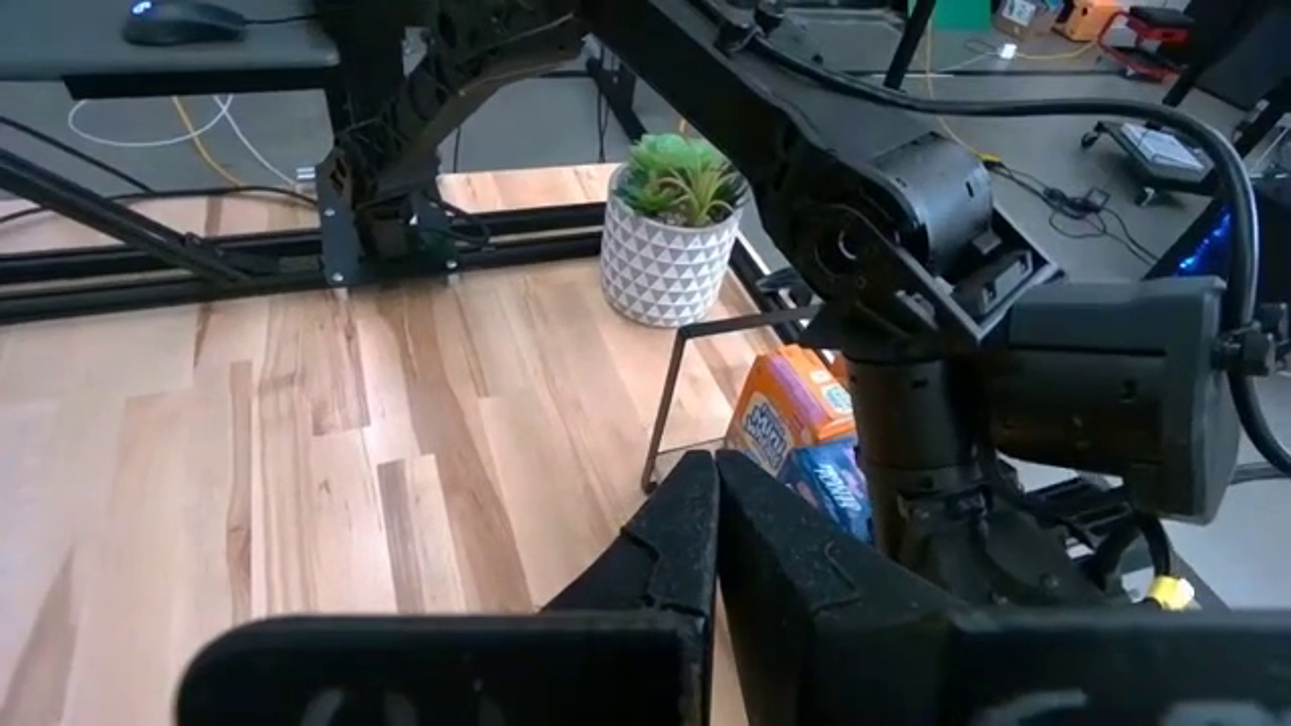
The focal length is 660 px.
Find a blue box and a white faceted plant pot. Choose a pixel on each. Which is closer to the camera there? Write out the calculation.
Blue box: pixel (822, 474), depth ≈ 38.0 cm
White faceted plant pot: pixel (666, 261), depth ≈ 62.0 cm
Comparison: 38.0 < 62.0
Closer to the camera: blue box
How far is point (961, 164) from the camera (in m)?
0.252
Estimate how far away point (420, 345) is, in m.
0.620
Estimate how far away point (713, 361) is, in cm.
66.7
